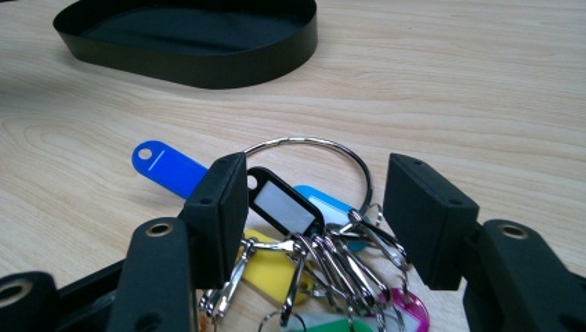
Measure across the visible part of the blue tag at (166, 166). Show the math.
Real span ≈ 1.9 cm
Edge pixels: (158, 182), (176, 151)
Apparent span = √((176 − 158)² + (182 − 151)²) = 36 px
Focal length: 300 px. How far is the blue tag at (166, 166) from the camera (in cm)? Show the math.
Depth = focal length × real span / apparent span = 300 × 1.9 / 36 = 15.8 cm
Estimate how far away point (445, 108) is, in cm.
20.5
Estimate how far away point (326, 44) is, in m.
0.281
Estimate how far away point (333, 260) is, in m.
0.124
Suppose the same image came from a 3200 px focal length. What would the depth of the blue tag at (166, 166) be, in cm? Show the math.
Depth = focal length × real span / apparent span = 3200 × 1.9 / 36 = 168.9 cm
